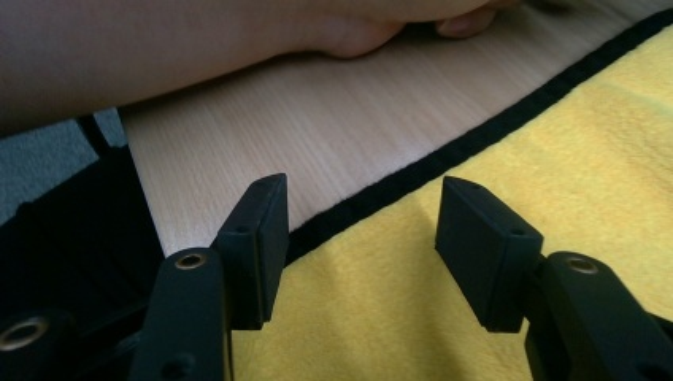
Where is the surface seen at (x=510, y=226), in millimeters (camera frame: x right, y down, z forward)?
(37, 8, 72)

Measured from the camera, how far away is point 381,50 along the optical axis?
0.17 m

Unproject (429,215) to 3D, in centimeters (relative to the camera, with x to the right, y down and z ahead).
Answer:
(3.5, 0.9, 12.9)

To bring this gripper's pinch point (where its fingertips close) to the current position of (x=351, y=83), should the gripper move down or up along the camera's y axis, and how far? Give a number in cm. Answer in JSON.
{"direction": "up", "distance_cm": 5.6}

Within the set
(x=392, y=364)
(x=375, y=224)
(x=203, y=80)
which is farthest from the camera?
(x=203, y=80)

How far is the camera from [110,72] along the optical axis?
126 mm

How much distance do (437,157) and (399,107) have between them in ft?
0.10

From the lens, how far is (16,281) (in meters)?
0.17

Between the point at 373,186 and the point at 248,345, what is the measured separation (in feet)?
0.23

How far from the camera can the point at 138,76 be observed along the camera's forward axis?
0.13m

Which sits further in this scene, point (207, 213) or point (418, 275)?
point (207, 213)

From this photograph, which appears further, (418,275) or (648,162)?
(648,162)

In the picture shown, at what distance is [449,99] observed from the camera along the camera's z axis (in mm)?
153

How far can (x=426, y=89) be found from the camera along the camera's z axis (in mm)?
157

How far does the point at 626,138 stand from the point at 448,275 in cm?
9.9

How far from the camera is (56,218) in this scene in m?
0.19

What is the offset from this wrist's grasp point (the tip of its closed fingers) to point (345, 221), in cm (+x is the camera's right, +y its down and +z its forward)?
(-0.5, 0.5, 1.6)

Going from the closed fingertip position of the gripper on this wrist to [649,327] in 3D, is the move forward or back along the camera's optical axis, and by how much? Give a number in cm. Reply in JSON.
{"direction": "back", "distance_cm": 6.2}

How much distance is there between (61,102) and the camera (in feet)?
0.42

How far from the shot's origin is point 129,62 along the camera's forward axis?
0.412ft

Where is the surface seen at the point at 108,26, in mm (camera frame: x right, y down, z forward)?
(-77, -55, 115)

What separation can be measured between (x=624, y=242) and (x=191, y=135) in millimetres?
171

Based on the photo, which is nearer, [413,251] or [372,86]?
[413,251]

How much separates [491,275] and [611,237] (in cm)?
7.9

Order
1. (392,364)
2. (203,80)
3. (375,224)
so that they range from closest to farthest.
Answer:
1. (392,364)
2. (375,224)
3. (203,80)

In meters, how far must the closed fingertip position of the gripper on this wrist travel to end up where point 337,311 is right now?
0.04

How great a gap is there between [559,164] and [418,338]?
3.47 inches
